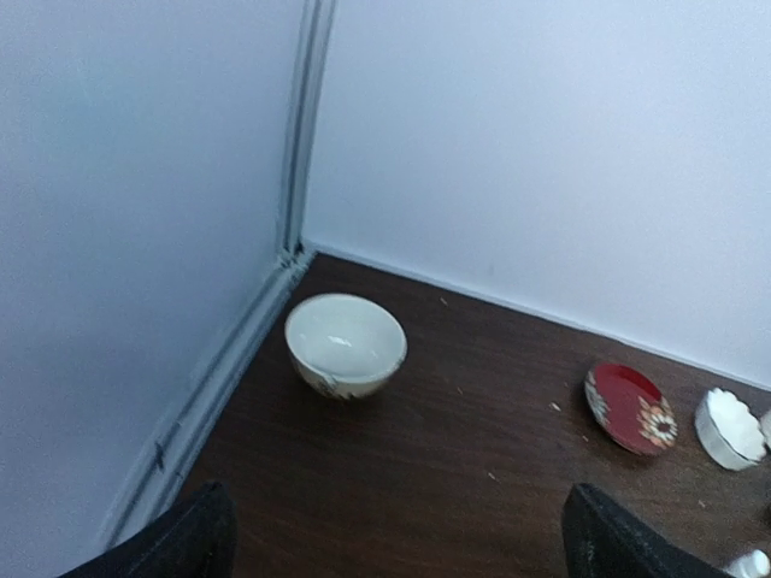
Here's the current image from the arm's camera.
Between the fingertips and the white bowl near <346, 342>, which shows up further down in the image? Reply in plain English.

The fingertips are further down in the image.

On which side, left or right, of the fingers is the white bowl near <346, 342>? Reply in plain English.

The white bowl near <346, 342> is positioned to the gripper's left.

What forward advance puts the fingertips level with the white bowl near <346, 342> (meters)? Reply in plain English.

Measured along the approach axis, the fingertips are short of the white bowl near <346, 342> by 0.316 m.

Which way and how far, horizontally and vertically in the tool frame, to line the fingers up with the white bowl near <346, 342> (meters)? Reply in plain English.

Aligning the claw with the white bowl near <346, 342> in the gripper's frame takes 0.059 m to the left and 0.134 m down.

